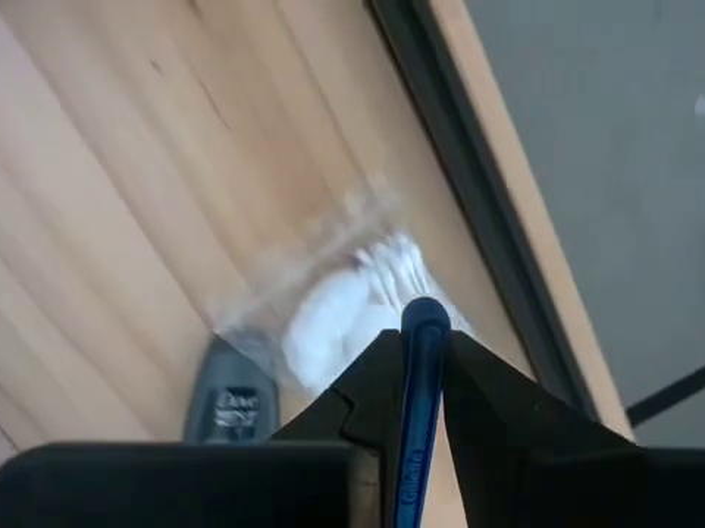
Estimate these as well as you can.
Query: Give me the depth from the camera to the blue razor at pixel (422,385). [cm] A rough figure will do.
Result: 10 cm
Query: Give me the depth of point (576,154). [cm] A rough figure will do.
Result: 111 cm
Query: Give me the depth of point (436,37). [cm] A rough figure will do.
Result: 19 cm
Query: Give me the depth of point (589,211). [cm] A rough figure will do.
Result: 115 cm
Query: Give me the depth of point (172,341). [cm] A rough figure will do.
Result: 23 cm
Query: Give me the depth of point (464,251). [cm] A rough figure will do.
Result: 23 cm
